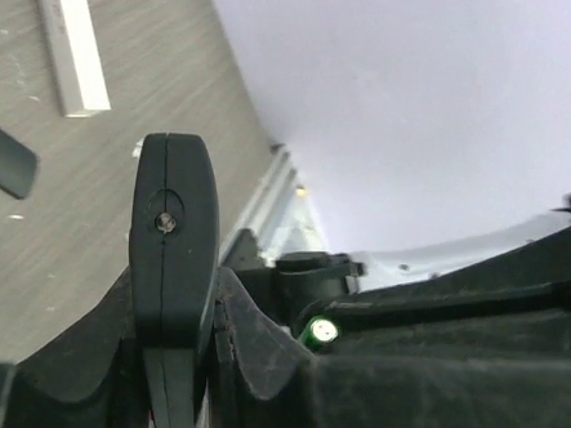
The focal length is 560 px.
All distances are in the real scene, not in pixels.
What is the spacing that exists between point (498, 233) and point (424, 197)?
0.357 ft

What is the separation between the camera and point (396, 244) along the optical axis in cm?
87.9

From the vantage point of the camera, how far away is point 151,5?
1.866ft

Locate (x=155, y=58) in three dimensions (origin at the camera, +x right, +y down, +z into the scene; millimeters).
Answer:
(-135, -161, 559)

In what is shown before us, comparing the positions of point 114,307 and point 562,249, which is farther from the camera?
point 562,249

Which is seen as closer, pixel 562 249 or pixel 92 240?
pixel 562 249

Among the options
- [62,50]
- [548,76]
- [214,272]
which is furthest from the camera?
[548,76]

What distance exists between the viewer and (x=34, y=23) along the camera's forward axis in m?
0.40

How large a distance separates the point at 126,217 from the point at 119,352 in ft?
1.35

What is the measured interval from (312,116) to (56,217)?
47.4 centimetres

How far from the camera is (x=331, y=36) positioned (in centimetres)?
73.5

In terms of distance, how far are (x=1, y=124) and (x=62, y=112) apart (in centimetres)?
6.4

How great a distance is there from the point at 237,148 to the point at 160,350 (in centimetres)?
62.9

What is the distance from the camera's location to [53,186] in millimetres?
397

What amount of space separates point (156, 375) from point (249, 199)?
62.3cm

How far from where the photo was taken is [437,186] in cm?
81.7

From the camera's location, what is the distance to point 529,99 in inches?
28.88

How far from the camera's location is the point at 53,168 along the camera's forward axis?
1.312ft

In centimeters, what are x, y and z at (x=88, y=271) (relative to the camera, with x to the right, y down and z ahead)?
(-15.5, 4.5, 41.9)

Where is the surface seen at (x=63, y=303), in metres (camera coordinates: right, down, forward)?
(-0.163, 0.066, 0.389)

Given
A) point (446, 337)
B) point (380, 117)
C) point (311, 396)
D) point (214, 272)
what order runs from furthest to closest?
point (380, 117), point (446, 337), point (214, 272), point (311, 396)

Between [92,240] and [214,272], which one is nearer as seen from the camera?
[214,272]

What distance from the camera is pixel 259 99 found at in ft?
2.62
